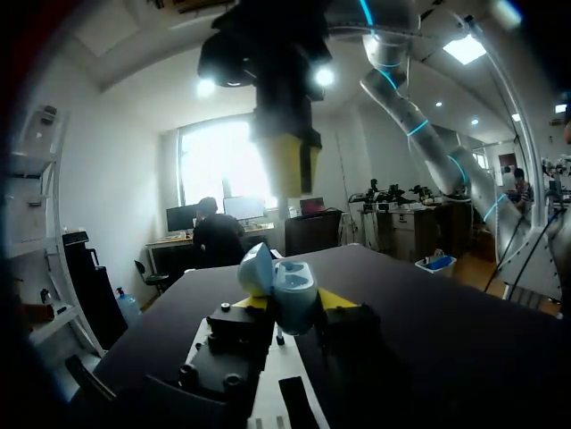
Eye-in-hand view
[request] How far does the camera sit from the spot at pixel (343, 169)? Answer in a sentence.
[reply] From the look of it, the spot at pixel (343, 169) is 2.99 metres from the camera.
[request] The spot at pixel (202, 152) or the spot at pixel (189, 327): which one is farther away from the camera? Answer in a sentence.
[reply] Of the spot at pixel (202, 152) and the spot at pixel (189, 327), the one with the larger depth is the spot at pixel (202, 152).
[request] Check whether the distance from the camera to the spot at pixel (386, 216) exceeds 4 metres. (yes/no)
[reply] no
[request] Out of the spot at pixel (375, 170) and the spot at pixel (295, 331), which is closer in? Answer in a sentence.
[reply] The spot at pixel (375, 170) and the spot at pixel (295, 331) differ in depth, and the closer of them is the spot at pixel (295, 331).
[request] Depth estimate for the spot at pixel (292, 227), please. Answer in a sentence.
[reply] Along the camera's viewing axis, the spot at pixel (292, 227) is 1.27 metres out.
